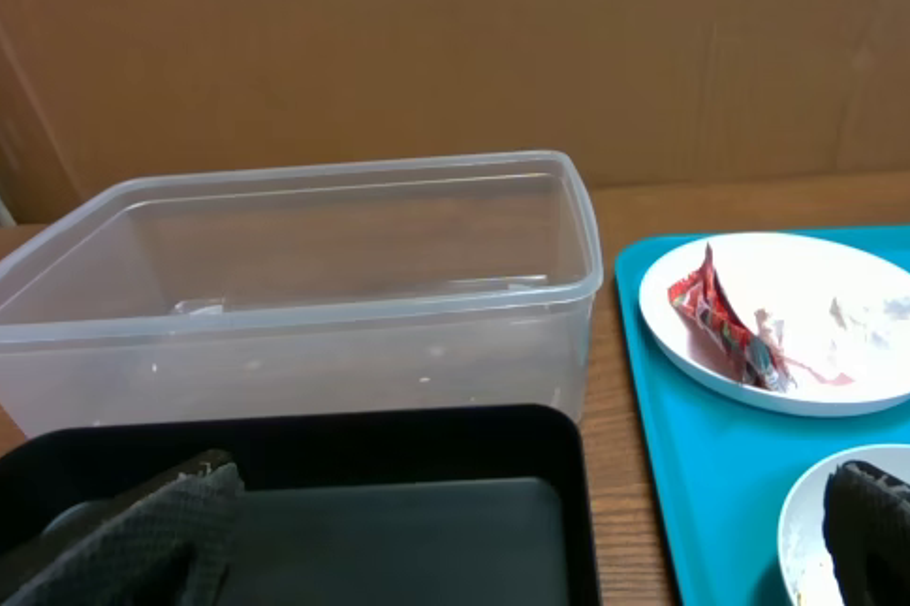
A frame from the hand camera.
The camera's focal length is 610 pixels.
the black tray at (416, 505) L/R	Left.
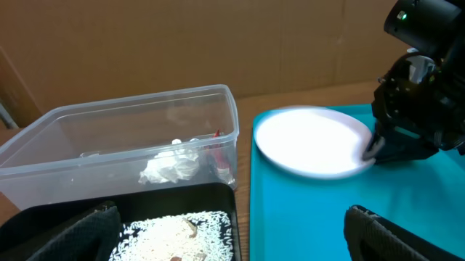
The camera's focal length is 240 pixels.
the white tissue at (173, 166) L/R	Left.
